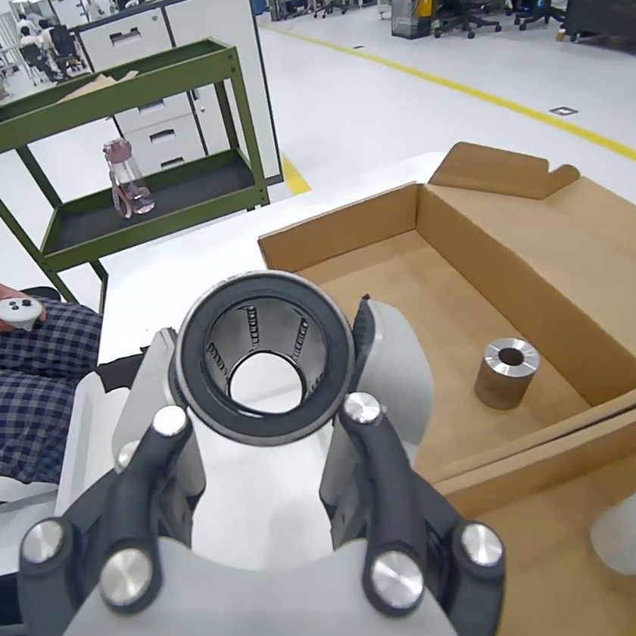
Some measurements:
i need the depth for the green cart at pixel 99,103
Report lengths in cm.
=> 77.1cm.
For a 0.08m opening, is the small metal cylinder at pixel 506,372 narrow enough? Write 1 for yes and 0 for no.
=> 1
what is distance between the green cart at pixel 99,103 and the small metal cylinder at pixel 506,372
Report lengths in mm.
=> 915mm.
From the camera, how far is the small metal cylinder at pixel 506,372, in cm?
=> 26.6cm.
